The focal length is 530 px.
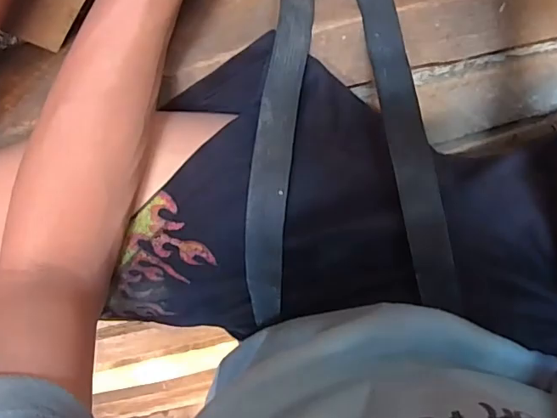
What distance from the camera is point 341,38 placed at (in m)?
0.34

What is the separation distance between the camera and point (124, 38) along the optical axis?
0.27 m

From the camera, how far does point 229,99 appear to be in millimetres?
344

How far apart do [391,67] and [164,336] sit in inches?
18.00

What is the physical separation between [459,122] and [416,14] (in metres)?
0.13

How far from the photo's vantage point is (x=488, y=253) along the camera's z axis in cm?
31.4

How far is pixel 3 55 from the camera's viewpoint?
410 millimetres

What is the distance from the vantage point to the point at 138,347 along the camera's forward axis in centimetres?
64.7

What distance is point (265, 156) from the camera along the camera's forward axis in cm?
32.3

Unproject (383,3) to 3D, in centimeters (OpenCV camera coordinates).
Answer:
(6.9, -13.8, 32.7)

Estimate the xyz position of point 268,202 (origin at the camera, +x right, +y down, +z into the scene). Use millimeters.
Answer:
(-6, -4, 323)

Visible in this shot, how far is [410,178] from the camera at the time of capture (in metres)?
0.30

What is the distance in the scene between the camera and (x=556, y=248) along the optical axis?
0.31 m

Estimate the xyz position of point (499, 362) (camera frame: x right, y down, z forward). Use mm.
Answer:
(130, 94, 285)
